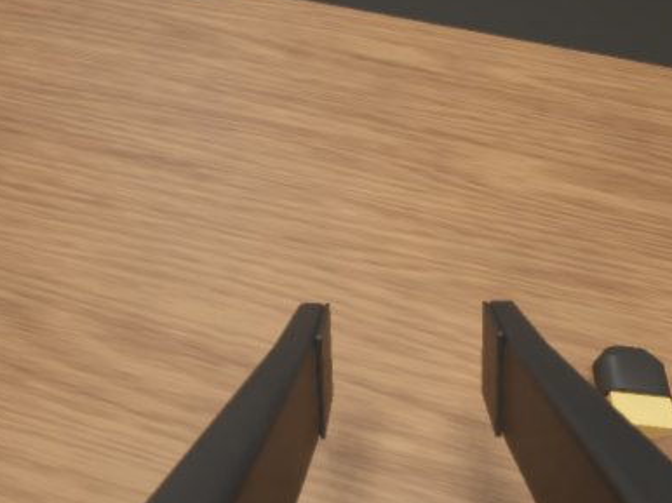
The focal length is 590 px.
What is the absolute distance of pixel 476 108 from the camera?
333 millimetres

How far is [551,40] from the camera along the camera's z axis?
1.766m

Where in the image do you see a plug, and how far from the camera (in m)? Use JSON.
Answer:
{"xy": [636, 388], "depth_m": 0.214}

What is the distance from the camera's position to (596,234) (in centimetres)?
27.8

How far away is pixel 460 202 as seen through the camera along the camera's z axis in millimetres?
290

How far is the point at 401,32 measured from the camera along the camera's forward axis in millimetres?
379

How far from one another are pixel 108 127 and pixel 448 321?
206mm

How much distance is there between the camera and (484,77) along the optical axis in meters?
0.350

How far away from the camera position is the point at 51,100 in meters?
0.336

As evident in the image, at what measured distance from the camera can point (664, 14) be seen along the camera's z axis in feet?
6.115

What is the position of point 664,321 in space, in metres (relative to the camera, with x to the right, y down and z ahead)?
(0.142, 0.030, 0.249)

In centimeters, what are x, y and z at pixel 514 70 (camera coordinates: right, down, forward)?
(11.2, -11.3, 35.5)
